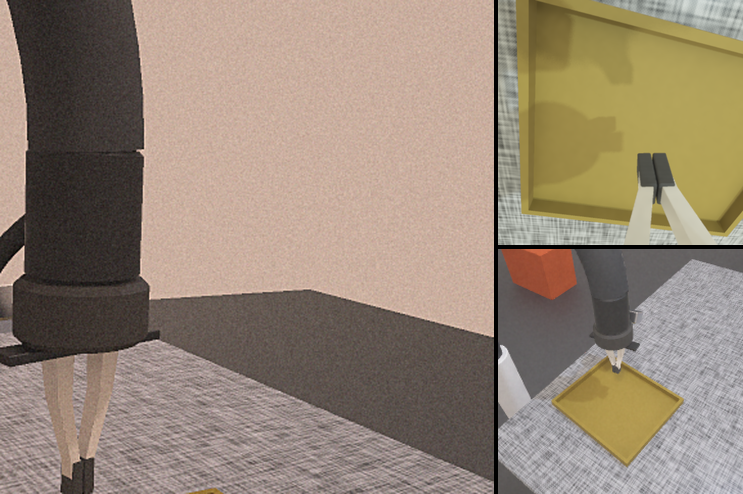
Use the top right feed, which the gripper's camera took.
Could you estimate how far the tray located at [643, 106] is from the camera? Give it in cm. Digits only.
16.2
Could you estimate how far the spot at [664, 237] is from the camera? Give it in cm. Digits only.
26.2
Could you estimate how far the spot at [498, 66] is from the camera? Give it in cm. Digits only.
14.7
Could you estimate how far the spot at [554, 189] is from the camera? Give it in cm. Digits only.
20.7
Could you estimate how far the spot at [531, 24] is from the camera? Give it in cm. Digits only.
12.2
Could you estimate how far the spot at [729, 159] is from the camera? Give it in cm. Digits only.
19.2
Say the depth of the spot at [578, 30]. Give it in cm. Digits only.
13.3
